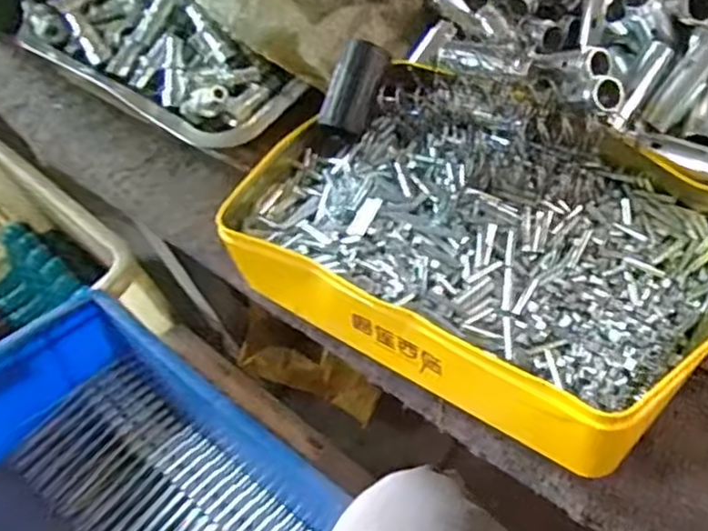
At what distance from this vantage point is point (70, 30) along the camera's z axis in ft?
1.89

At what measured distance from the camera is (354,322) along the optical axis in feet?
1.34

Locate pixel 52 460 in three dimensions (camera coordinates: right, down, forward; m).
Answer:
(-0.287, 0.192, 0.752)

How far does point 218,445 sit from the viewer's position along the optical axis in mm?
729

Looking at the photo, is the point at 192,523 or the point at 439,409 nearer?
the point at 439,409

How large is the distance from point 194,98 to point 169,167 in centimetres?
5.6

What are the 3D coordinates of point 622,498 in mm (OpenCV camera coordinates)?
(146, 126, 352)

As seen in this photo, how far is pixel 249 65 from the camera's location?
53.1 cm

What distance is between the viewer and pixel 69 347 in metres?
0.74

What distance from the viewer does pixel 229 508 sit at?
0.70 meters

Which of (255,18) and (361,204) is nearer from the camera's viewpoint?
(361,204)

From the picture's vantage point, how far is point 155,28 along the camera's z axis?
0.56m

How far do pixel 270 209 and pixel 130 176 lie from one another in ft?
0.42

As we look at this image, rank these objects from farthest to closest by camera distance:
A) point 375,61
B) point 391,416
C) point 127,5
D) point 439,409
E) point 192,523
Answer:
point 391,416
point 192,523
point 127,5
point 375,61
point 439,409

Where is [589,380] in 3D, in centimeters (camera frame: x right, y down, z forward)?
(13.2, 6.5, 36.8)

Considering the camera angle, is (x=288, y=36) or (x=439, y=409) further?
(x=288, y=36)

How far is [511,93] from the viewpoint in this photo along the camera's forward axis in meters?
0.42

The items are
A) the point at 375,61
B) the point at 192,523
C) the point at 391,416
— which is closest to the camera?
the point at 375,61

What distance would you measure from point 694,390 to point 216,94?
37.2 centimetres

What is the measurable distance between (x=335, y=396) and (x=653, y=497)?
0.68 meters

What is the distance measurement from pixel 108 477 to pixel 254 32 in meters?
0.47

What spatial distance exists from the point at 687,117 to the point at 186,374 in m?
0.55

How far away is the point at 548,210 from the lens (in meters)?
0.42
